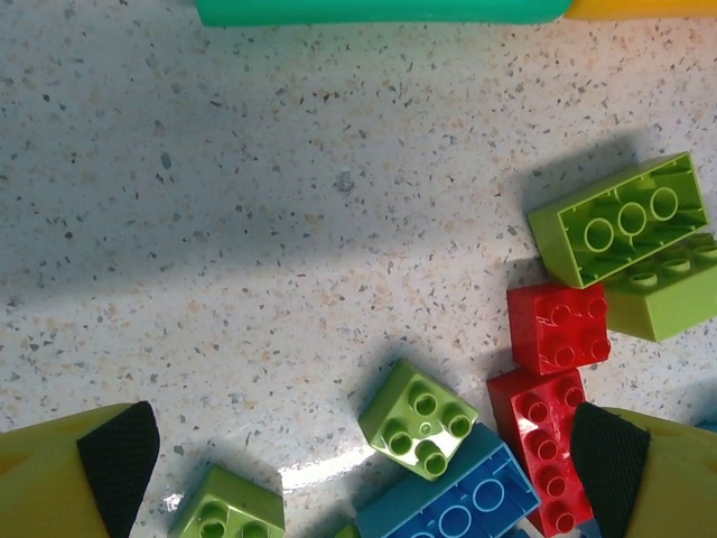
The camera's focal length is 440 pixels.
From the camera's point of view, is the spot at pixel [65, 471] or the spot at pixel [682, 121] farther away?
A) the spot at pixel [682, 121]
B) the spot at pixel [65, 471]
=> A) the spot at pixel [682, 121]
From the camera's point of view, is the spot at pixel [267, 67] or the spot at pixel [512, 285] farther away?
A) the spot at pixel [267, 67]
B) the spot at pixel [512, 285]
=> B) the spot at pixel [512, 285]
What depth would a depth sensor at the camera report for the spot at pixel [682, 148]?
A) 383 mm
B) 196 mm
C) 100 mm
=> B) 196 mm
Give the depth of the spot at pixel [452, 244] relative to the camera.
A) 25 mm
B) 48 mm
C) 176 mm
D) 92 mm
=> C) 176 mm
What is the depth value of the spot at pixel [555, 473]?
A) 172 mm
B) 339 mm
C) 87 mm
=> A) 172 mm
